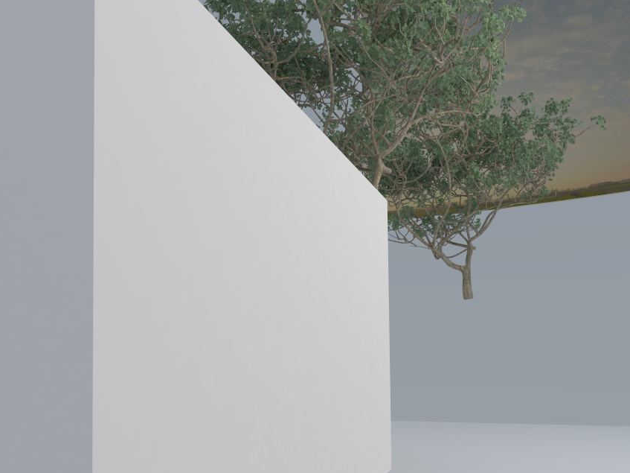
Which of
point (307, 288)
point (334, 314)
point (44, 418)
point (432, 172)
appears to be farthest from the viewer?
point (432, 172)

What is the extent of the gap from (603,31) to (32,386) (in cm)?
1901

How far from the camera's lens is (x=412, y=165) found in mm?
14348

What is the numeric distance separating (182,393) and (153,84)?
1.01 m

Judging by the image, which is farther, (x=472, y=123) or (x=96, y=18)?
(x=472, y=123)

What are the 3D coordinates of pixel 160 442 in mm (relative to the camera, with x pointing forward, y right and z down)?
(2017, -488, 647)

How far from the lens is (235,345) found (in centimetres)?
261

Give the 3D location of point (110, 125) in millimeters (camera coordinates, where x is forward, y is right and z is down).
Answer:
(1912, -578, -309)

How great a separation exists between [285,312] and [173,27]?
56.2 inches

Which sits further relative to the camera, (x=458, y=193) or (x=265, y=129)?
(x=458, y=193)

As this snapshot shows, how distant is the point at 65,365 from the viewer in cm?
176

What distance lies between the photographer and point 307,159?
3.69 m

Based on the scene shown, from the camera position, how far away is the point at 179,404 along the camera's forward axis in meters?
2.15

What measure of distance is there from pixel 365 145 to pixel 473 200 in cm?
680

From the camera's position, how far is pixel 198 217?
238cm

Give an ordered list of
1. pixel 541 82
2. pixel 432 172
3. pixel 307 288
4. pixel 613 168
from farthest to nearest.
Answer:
pixel 541 82
pixel 613 168
pixel 432 172
pixel 307 288

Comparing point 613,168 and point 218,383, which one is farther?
point 613,168

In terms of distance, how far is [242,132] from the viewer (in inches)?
111

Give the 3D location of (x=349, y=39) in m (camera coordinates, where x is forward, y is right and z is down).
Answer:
(8.37, 0.42, -2.39)

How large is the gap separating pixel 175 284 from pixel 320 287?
65.9 inches

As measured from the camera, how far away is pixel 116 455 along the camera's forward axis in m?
1.80

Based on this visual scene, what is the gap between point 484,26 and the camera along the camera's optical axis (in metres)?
7.61

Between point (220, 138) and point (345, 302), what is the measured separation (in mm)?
1968
